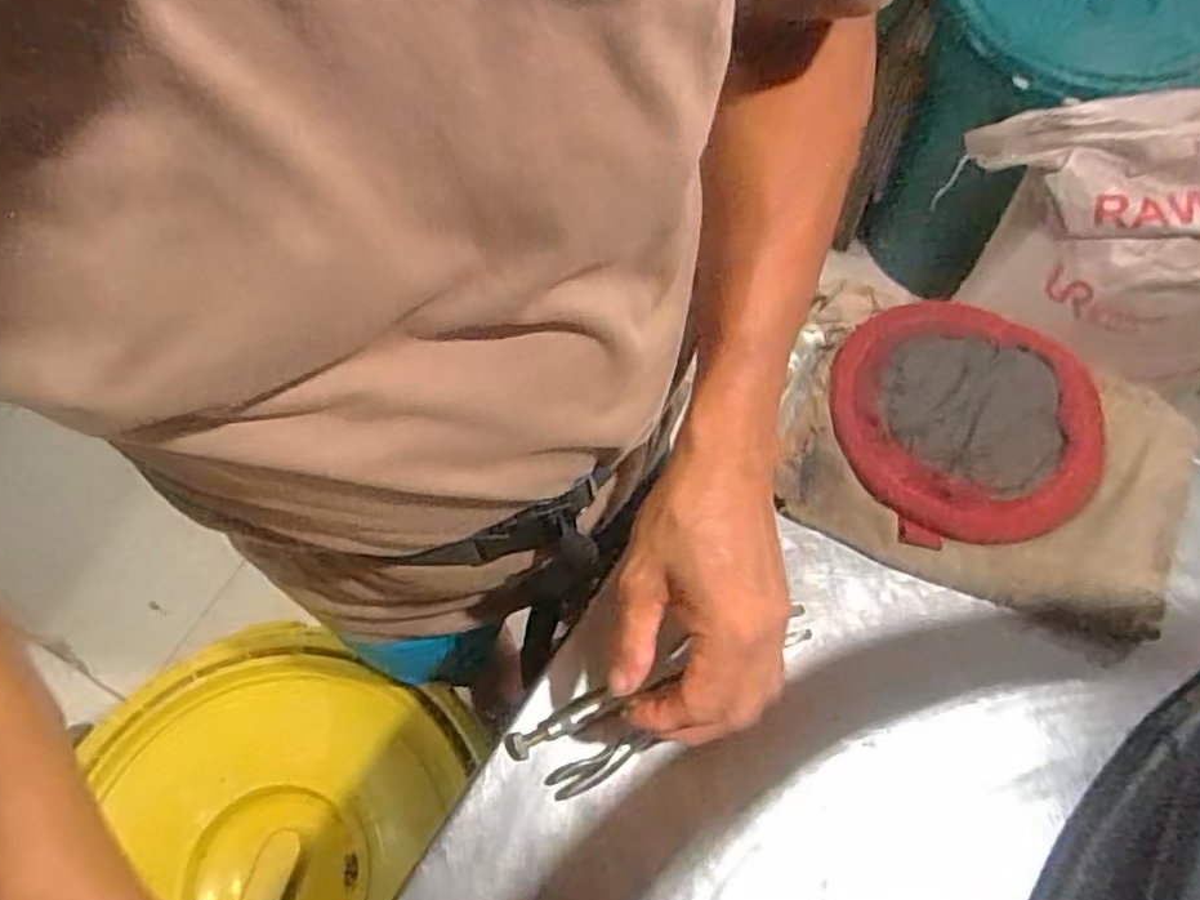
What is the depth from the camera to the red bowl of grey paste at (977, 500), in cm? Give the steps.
Opposite edges: (830, 420), (1104, 420)
Real span across the line of sight ≈ 18.2 cm
Span in the image = 1104 - 830 = 274 px
Focal length ≈ 750 px
Depth = focal length * real span / span in the image = 750 * 18.2 / 274 = 49.8 cm
